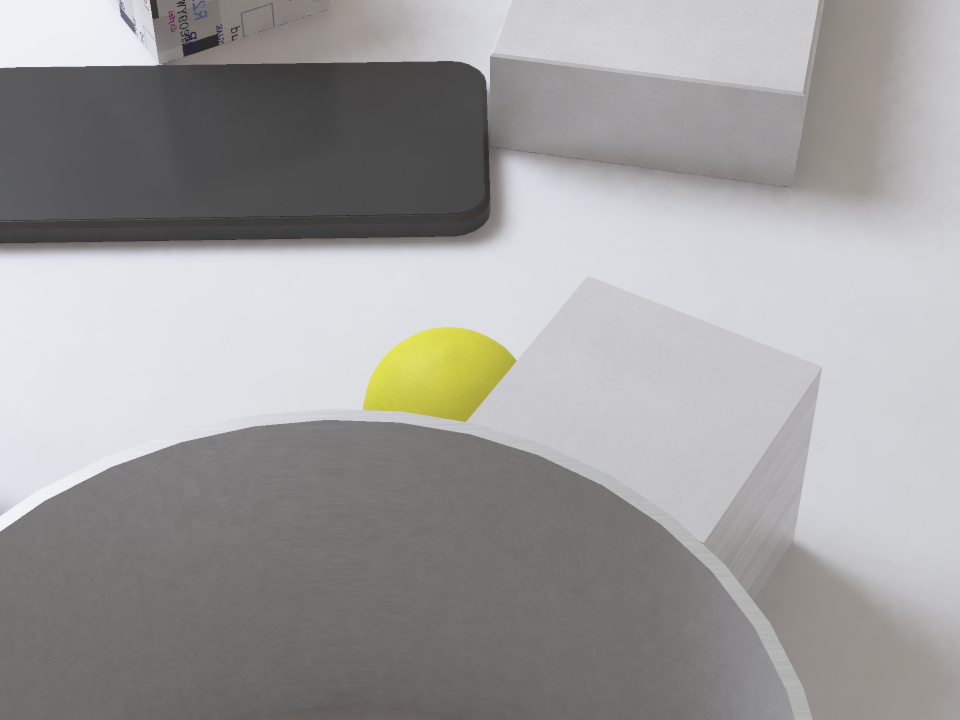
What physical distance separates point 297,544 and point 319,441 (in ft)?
0.099

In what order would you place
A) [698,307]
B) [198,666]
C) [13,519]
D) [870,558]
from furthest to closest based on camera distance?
1. [698,307]
2. [870,558]
3. [198,666]
4. [13,519]

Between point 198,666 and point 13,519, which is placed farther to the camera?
point 198,666

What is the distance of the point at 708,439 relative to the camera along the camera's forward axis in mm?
429

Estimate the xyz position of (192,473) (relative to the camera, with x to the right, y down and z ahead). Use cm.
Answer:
(-5.7, 2.2, 38.8)

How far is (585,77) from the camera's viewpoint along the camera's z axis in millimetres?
572

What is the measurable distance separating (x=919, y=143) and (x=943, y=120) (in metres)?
0.015

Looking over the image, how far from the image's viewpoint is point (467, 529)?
0.402 metres

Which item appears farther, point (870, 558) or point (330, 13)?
point (330, 13)

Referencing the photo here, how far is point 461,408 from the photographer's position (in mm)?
468

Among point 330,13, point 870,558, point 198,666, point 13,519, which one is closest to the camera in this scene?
point 13,519

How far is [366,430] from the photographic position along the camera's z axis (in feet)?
1.270

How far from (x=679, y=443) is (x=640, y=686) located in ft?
0.186

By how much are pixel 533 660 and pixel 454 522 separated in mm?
41

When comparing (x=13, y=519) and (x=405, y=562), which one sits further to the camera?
(x=405, y=562)

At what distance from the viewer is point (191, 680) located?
42.7 cm

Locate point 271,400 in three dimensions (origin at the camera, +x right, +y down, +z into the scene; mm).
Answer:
(-55, 11, 522)

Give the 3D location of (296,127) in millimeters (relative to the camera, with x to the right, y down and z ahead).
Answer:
(-55, -70, 593)

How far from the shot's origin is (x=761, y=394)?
0.438 m

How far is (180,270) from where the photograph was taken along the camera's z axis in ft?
1.835

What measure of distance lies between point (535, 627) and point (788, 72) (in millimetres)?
221

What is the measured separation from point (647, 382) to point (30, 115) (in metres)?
0.247

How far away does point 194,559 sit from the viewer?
0.404m
